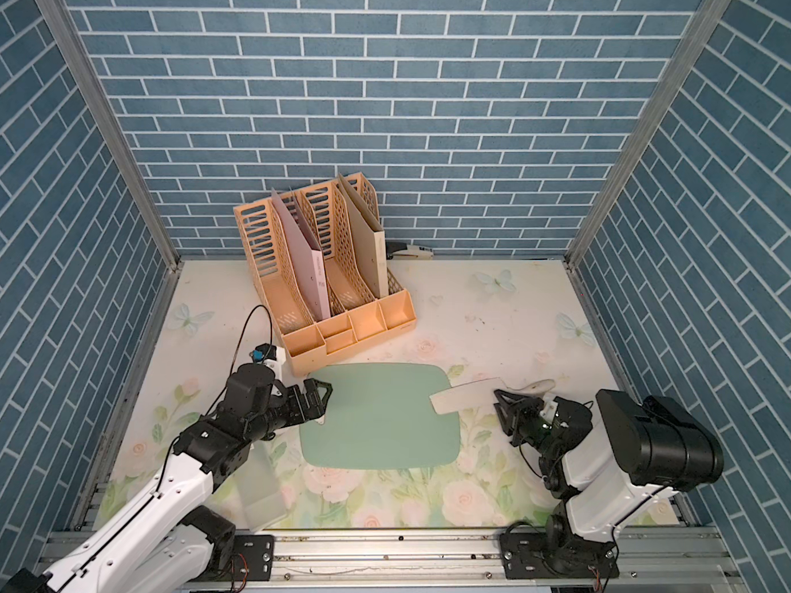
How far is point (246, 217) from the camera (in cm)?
98.0
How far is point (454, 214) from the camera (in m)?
1.16
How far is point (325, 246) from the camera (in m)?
1.17
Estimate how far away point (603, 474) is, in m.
0.58
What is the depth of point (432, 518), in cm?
80.2
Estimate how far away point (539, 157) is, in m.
1.02
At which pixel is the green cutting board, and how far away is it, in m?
(375, 416), 0.927 m
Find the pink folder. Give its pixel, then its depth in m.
(308, 259), 0.834 m
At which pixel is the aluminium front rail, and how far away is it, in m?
(711, 554), 0.780 m
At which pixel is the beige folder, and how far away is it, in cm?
(372, 235), 86.8 cm
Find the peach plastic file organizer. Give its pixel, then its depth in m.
(317, 252), 0.824 m
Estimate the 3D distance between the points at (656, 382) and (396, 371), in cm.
57.8
